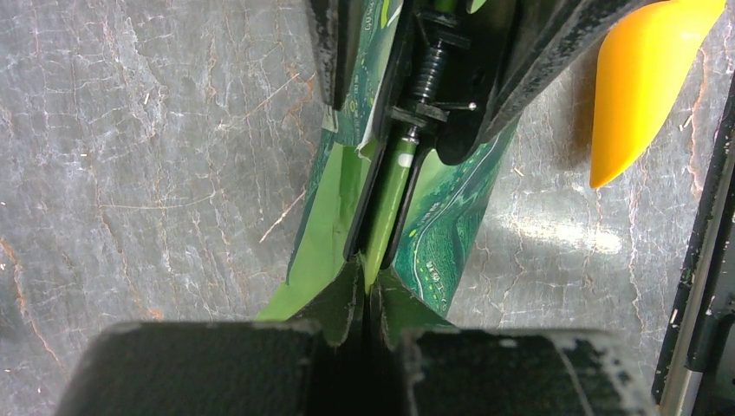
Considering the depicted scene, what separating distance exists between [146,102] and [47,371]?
0.306 meters

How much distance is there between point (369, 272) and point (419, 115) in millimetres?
48

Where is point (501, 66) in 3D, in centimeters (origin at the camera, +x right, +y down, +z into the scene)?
(2.5, -2.8, 7.3)

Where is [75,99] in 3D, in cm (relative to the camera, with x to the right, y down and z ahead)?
(-26.3, -9.7, 32.7)

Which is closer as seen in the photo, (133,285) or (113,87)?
(113,87)

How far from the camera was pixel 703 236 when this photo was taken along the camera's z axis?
27.4 cm

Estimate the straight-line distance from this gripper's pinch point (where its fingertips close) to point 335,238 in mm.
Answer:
17

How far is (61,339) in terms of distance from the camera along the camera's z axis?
1.235ft

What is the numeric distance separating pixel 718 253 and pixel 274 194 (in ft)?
1.127

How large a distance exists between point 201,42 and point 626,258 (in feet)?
1.233

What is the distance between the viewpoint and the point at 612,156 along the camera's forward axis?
224 mm

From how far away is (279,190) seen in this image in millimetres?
314

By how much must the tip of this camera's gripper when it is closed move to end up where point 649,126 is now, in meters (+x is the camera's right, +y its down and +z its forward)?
(0.157, -0.065, 0.059)

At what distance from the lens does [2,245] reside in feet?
1.201

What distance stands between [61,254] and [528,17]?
1.467ft

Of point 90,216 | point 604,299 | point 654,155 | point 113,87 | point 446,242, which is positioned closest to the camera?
point 446,242

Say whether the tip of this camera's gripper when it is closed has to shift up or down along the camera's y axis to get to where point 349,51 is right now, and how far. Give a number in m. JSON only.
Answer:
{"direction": "up", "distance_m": 0.050}

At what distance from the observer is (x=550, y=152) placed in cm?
27.8

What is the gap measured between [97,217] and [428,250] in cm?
32.7

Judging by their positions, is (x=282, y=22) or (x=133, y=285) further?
(x=133, y=285)

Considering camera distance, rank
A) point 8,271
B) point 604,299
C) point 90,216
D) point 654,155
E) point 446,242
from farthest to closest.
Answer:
point 8,271 → point 90,216 → point 604,299 → point 654,155 → point 446,242

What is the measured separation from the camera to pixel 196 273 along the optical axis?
0.340 m

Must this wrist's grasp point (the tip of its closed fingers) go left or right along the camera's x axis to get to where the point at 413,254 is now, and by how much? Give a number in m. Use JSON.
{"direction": "right", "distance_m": 0.020}

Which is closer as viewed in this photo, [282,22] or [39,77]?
[282,22]

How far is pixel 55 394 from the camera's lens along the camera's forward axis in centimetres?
39.0

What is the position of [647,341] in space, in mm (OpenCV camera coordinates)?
(216, 105, 293)

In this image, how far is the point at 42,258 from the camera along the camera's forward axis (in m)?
0.362
